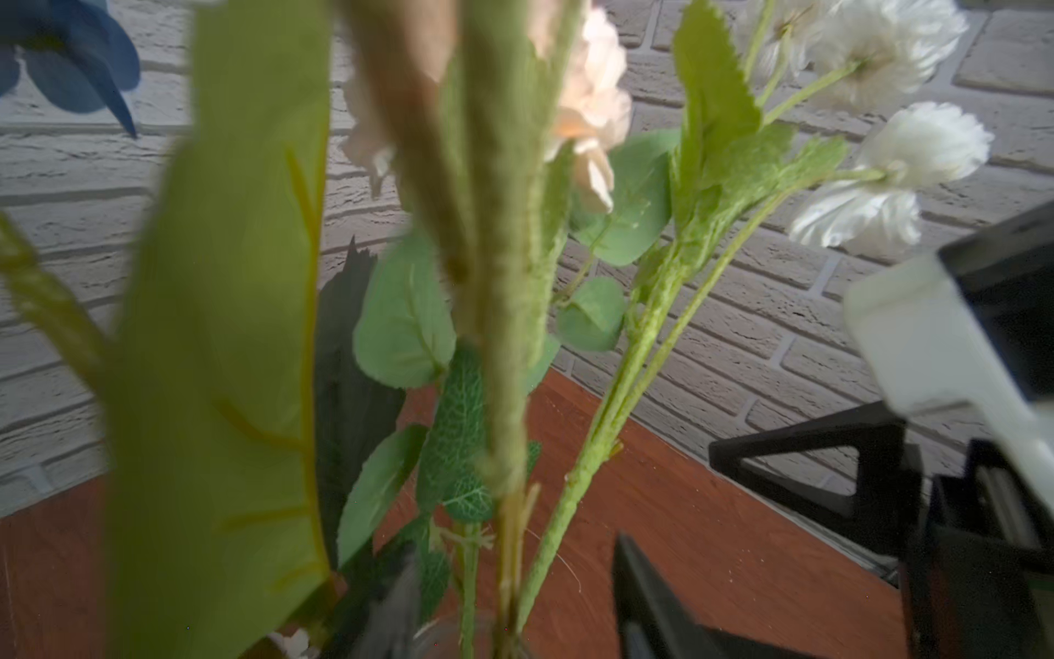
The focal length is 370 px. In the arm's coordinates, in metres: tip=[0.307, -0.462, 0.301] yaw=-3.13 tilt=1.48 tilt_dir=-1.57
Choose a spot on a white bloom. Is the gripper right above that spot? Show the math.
White bloom: at (898, 35)
Going straight down, the gripper lands at: (511, 573)
Error right in the image ≈ 0.158 m
Error up in the image ≈ 0.154 m
Image right, in the arm's axes = (cos(yaw), sin(yaw)) = (cos(-3.13), sin(-3.13)) = (-1.000, -0.012)
Image up, in the arm's axes = (-sin(yaw), cos(yaw)) = (0.012, -1.000)
Move = error right · image right + error up · image up = 0.158 · (-1.000, -0.012) + 0.154 · (0.012, -1.000) = (-0.156, -0.156) m
New position = tip + move = (0.307, -0.462) + (-0.156, -0.156) = (0.151, -0.618) m
Distance to move = √((-0.156)² + (-0.156)²) = 0.221 m
Lined up (within 0.02 m)? 0.221 ≥ 0.02, so no
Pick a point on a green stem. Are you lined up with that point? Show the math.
Green stem: at (829, 78)
Going straight down, the gripper lands at: (511, 573)
Error right in the image ≈ 0.143 m
Error up in the image ≈ 0.165 m
Image right, in the arm's axes = (cos(yaw), sin(yaw)) = (cos(-3.13), sin(-3.13)) = (-1.000, -0.012)
Image up, in the arm's axes = (-sin(yaw), cos(yaw)) = (0.012, -1.000)
Move = error right · image right + error up · image up = 0.143 · (-1.000, -0.012) + 0.165 · (0.012, -1.000) = (-0.141, -0.167) m
New position = tip + move = (0.307, -0.462) + (-0.141, -0.167) = (0.166, -0.629) m
Distance to move = √((-0.141)² + (-0.167)²) = 0.219 m
Lined up (within 0.02 m)? 0.219 ≥ 0.02, so no
